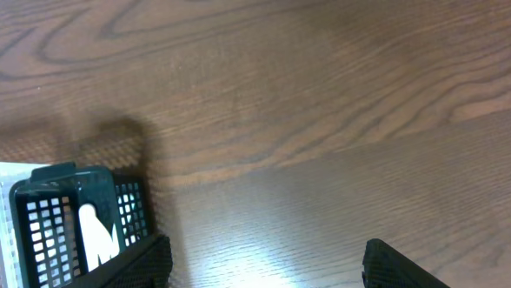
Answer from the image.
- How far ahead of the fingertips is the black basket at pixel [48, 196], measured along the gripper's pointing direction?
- 22.9 cm ahead.
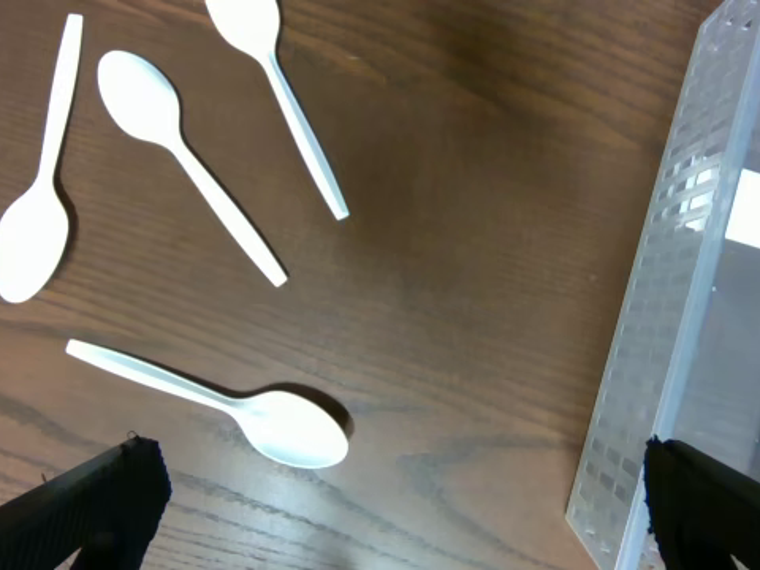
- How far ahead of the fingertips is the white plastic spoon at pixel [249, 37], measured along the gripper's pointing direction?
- 25.8 cm ahead.
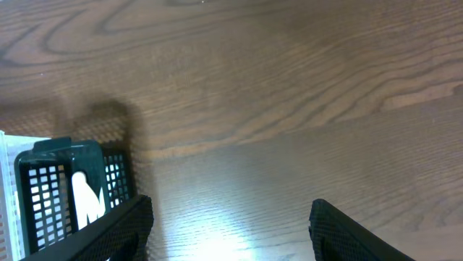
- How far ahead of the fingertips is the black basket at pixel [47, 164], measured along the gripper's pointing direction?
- 22.9 cm ahead.
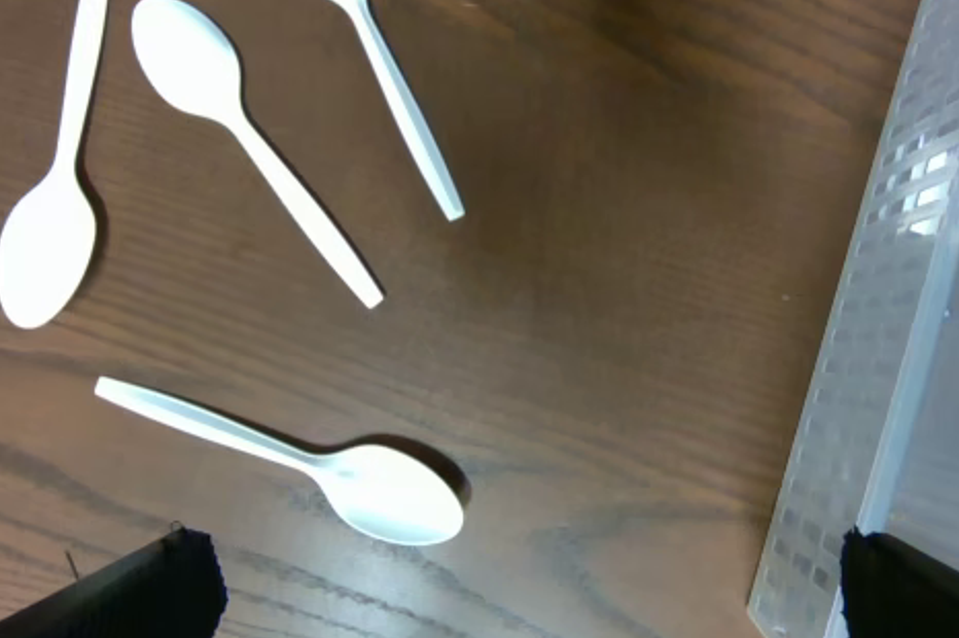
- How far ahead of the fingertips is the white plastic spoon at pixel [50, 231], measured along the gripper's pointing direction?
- 19.8 cm ahead.
